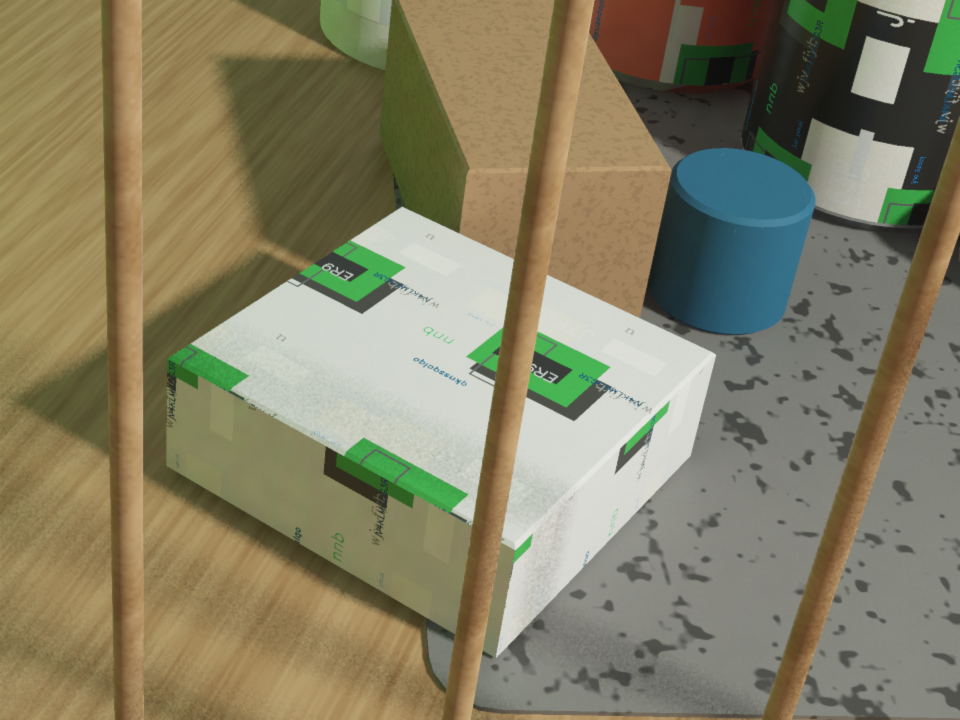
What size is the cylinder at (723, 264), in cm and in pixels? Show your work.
Actual span ≈ 4.8 cm
Opposite edges: (707, 331), (752, 152)
Span in pixels = √((752 − 707)² + (331 − 152)²) = 185 px
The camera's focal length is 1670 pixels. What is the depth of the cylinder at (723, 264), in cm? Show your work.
Distance = focal length × actual span ÷ span in pixels = 1670 × 4.8 ÷ 185 = 43.3 cm
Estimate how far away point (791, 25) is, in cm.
45.5
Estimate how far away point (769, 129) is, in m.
0.472
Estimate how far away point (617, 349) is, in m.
0.358
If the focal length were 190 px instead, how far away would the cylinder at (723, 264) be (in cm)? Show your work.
Distance = focal length × actual span ÷ span in pixels = 190 × 4.8 ÷ 185 = 4.9 cm
